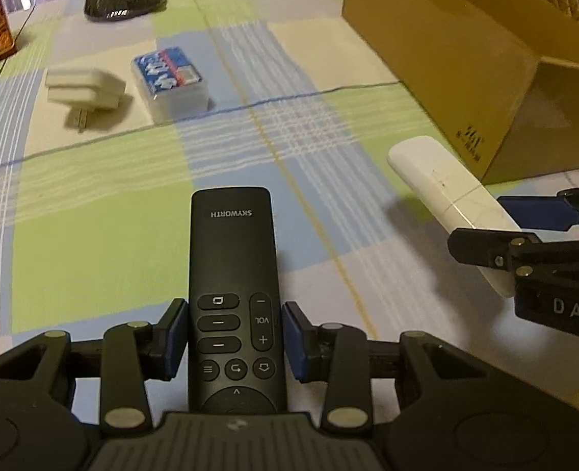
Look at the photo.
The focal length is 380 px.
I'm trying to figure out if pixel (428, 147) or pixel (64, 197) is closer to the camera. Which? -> Pixel (428, 147).
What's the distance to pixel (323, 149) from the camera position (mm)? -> Roughly 310 millimetres.
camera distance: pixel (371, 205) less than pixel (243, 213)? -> No.
